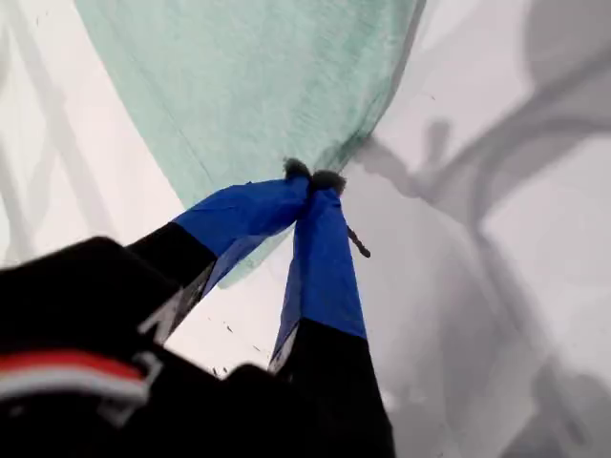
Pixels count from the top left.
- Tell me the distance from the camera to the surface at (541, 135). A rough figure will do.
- The camera sees the surface at (541, 135) at a depth of 7 in.
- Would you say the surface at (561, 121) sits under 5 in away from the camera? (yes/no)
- No.
